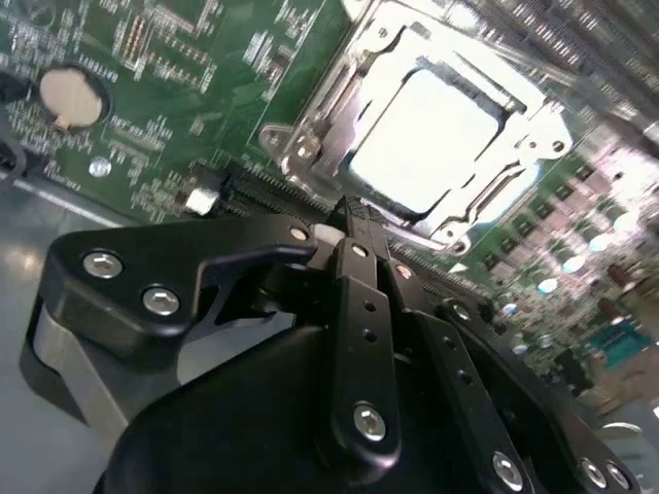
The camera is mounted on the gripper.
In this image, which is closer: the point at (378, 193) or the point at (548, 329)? The point at (378, 193)
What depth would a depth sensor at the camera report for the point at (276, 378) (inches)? Approx. 2.8 in
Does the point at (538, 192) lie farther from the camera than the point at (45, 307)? Yep
